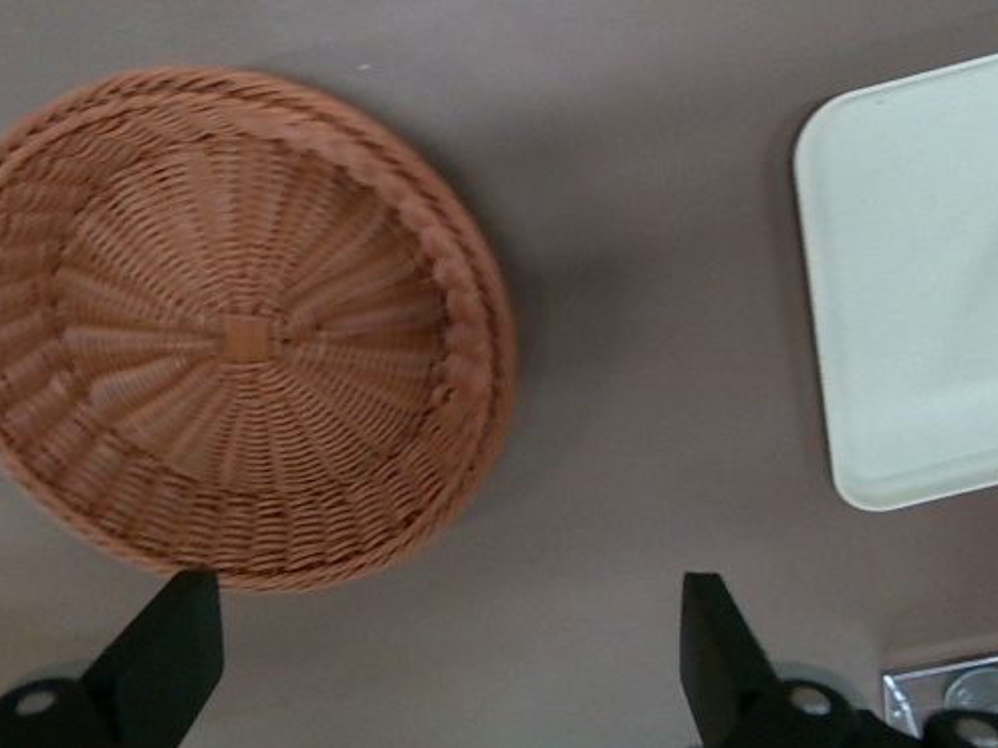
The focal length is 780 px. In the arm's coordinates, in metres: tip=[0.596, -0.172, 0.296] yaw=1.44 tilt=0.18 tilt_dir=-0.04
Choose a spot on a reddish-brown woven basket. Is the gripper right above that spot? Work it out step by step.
Reddish-brown woven basket: at (230, 333)
Where the gripper would land: (479, 279)
Error right in the image: about -0.143 m
Error up in the image: about -0.043 m
Image right, in the arm's axes = (cos(yaw), sin(yaw)) = (cos(1.44), sin(1.44)) = (0.130, 0.991)
Image up, in the arm's axes = (-sin(yaw), cos(yaw)) = (-0.991, 0.130)
Move = error right * image right + error up * image up = -0.143 * (0.130, 0.991) + (-0.043) * (-0.991, 0.130) = (0.024, -0.147) m
Goal = tip + move = (0.596, -0.172) + (0.024, -0.147) = (0.620, -0.319) m
Distance to move = sqrt(0.024^2 + (-0.147)^2) = 0.149 m
Lined up (within 0.02 m)? 0.149 >= 0.02, so no
